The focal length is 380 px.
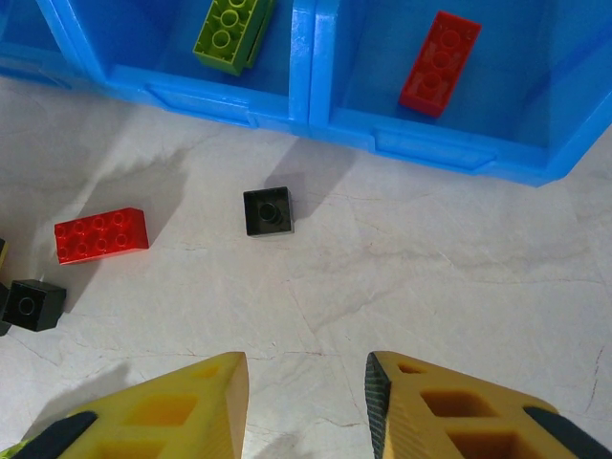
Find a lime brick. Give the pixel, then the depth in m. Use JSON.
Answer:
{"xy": [232, 29], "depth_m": 0.263}

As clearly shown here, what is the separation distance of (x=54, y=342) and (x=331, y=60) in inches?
11.66

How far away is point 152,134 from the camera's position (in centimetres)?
30.3

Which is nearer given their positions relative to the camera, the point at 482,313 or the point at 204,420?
the point at 204,420

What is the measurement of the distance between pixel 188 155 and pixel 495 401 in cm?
27.8

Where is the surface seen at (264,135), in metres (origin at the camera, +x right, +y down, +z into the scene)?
(-0.029, -0.074, 0.292)

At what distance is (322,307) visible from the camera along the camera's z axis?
0.905ft

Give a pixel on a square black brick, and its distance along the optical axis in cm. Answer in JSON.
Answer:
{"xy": [268, 210], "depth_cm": 26.4}

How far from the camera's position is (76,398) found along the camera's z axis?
0.292 metres

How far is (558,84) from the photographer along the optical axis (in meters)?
0.222

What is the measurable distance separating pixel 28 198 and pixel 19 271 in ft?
0.199

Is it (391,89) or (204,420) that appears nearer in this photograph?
(204,420)

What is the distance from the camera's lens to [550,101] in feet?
0.746

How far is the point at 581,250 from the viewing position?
0.259 m

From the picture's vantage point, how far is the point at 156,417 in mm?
71

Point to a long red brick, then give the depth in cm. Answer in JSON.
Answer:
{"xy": [440, 62], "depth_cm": 25.9}

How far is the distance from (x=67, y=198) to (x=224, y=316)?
0.539ft

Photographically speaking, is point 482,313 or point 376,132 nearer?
point 376,132

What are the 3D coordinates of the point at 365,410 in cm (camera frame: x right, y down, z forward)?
(4.6, 12.8, 26.6)

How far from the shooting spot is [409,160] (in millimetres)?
252
